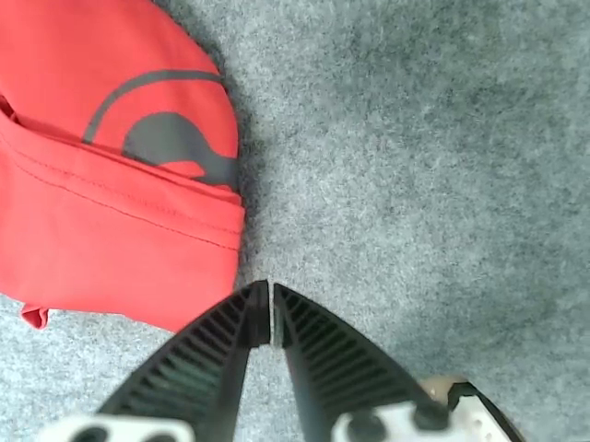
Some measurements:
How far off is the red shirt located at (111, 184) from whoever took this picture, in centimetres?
17.1 centimetres or so.
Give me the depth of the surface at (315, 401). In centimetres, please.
Approximately 8.1 centimetres.
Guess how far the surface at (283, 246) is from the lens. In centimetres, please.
The surface at (283, 246) sits about 22.9 centimetres away.
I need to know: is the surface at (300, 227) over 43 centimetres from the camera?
Nope.
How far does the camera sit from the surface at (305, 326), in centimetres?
It's roughly 10.7 centimetres from the lens.
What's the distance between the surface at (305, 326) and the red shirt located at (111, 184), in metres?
Looks like 0.109 metres.
